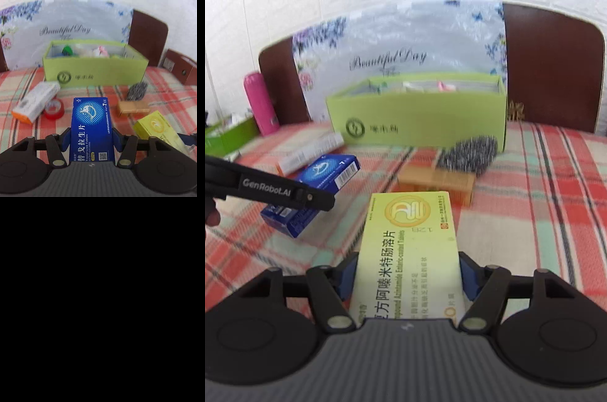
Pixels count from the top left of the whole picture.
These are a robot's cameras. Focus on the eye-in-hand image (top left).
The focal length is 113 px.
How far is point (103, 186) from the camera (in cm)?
4.3
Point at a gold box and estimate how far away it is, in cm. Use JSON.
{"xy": [133, 108], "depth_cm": 23.4}
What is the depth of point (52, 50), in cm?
33.5
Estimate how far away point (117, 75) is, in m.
0.294
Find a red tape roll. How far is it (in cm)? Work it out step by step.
Location: (54, 111)
Endpoints: (46, 118), (63, 102)
Span in pixels = sqrt((63 - 46)^2 + (118 - 102)^2) = 23 px
Physical span ≈ 4.8 cm
Depth = focal length * physical span / span in pixels = 113 * 4.8 / 23 = 23.6 cm
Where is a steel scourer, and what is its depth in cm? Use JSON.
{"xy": [136, 90], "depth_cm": 26.5}
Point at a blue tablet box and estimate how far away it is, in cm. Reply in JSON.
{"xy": [91, 121], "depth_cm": 14.4}
